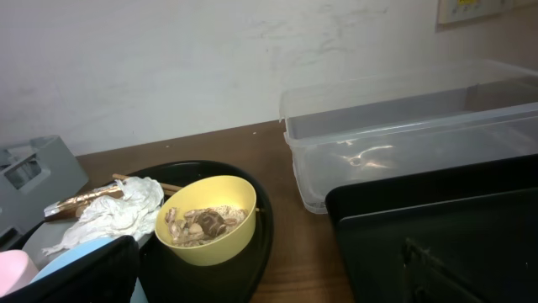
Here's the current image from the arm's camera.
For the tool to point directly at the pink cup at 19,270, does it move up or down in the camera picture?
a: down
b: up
a
